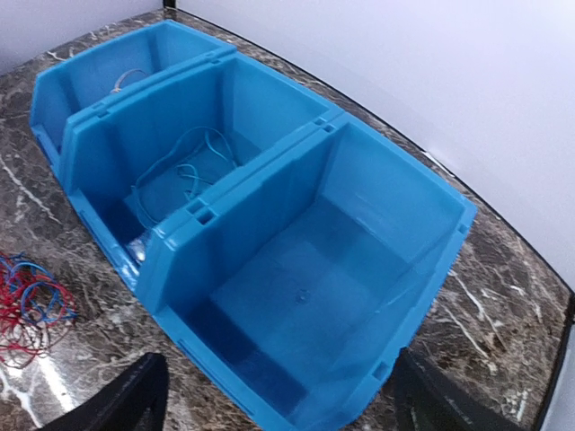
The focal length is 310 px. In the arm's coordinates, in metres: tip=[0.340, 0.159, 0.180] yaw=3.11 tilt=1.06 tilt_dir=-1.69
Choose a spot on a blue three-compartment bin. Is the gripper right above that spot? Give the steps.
Blue three-compartment bin: pixel (288, 244)
Going straight down, the gripper lands at: (254, 388)
Gap right in the image ≈ 0.034 m
Gap up in the image ≈ 0.145 m
Image right, in the arm's axes = (cos(yaw), sin(yaw)) = (cos(3.11), sin(3.11)) = (-1.000, 0.032)
Image up, in the arm's axes = (-sin(yaw), cos(yaw)) = (-0.032, -1.000)
Move = gap right * image right + gap up * image up = 0.034 * (-1.000, 0.032) + 0.145 * (-0.032, -1.000) = (-0.039, -0.144) m
Goal = tip + move = (0.340, 0.159) + (-0.039, -0.144) = (0.301, 0.015) m
Length of the move = sqrt((-0.039)^2 + (-0.144)^2) = 0.149 m
Lined up (within 0.02 m)? 0.149 >= 0.02, so no
